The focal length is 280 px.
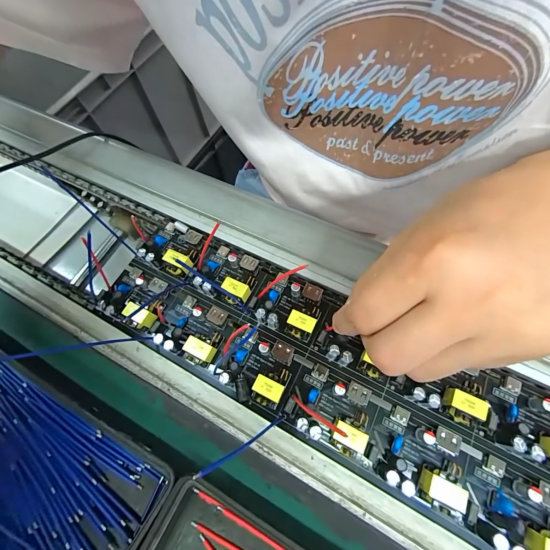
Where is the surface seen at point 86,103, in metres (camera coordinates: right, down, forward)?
(-0.318, -0.288, 0.469)

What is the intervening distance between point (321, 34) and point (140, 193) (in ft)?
0.590

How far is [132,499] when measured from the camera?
145mm

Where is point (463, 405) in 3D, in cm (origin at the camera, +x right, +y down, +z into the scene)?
(10.6, 7.3, 15.7)

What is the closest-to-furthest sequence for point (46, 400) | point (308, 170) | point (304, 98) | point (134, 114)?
point (46, 400) < point (304, 98) < point (308, 170) < point (134, 114)

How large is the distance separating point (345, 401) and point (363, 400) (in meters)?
0.012

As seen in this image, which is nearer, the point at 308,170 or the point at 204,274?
the point at 204,274

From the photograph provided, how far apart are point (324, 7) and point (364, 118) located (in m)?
0.067

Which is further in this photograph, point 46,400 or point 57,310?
point 57,310

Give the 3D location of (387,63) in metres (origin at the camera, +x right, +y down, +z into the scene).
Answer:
(0.069, -0.130, 0.171)

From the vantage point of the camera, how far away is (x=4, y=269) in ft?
0.718

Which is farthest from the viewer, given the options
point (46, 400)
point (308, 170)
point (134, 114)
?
point (134, 114)

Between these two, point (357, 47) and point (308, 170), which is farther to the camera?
point (308, 170)

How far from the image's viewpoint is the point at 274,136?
231 millimetres

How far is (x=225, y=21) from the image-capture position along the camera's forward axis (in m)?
0.170

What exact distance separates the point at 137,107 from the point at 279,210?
0.521 metres

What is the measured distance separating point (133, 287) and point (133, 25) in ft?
0.775

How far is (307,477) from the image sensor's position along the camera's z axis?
14.9 cm

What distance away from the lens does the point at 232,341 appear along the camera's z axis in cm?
19.2

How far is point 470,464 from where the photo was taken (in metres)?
0.157

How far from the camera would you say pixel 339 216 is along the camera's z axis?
10.84 inches

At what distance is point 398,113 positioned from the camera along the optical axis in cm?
17.5

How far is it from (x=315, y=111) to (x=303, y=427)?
8.35 inches
